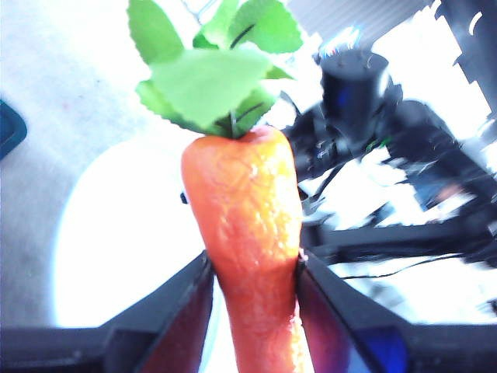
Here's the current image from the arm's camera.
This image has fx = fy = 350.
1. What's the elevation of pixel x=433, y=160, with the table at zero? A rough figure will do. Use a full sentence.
Measured up from the table, pixel x=433, y=160 is at 315 mm.
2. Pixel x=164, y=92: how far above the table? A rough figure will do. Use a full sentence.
Pixel x=164, y=92 is 267 mm above the table.
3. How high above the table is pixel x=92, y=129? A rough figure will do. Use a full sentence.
Relative to the table, the height of pixel x=92, y=129 is 0 mm.
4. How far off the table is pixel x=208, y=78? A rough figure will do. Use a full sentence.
Relative to the table, the height of pixel x=208, y=78 is 279 mm.
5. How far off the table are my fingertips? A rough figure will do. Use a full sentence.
The tool tip's height over the table is 248 mm.
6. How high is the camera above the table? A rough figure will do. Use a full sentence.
The camera is 318 mm above the table.
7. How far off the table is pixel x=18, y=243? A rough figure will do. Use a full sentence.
Relative to the table, the height of pixel x=18, y=243 is 0 mm.
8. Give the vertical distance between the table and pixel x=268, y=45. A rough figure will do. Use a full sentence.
Pixel x=268, y=45 is 293 mm above the table.
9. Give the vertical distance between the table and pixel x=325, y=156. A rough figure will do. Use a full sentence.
Pixel x=325, y=156 is 222 mm above the table.
